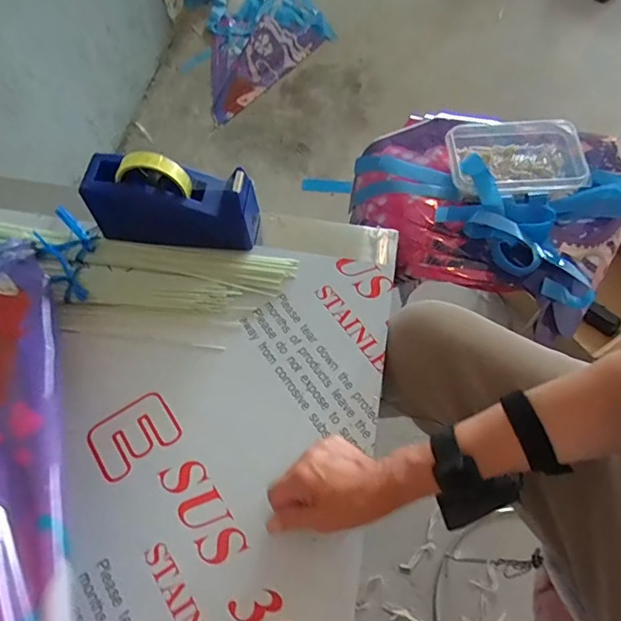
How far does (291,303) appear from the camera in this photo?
58.9cm

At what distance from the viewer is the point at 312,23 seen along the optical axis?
1544 millimetres

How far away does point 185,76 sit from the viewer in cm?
149.1

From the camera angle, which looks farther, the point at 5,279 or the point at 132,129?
the point at 132,129

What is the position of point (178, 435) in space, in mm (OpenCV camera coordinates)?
(-148, 140, 517)

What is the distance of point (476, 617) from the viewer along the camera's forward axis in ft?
2.67

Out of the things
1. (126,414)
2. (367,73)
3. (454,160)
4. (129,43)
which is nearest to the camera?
(126,414)

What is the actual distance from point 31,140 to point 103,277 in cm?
61.6

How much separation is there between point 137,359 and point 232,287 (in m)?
0.14

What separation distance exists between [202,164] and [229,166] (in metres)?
0.08

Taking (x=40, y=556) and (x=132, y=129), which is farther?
(x=132, y=129)

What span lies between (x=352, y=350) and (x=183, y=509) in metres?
0.26

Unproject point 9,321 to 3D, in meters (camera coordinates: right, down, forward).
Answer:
(-0.328, 0.013, 0.505)

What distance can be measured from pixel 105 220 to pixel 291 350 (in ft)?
0.96

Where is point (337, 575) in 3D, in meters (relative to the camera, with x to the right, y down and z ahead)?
(0.027, 0.262, 0.454)

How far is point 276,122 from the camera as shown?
4.634ft

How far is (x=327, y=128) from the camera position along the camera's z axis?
4.600 ft

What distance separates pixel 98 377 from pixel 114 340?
47 millimetres

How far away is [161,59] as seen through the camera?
4.827 feet

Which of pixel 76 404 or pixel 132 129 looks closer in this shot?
pixel 76 404

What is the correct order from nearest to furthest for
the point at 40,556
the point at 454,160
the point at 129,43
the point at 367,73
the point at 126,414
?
the point at 40,556 < the point at 126,414 < the point at 454,160 < the point at 129,43 < the point at 367,73

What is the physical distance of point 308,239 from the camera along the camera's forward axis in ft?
2.08

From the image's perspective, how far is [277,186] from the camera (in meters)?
1.30
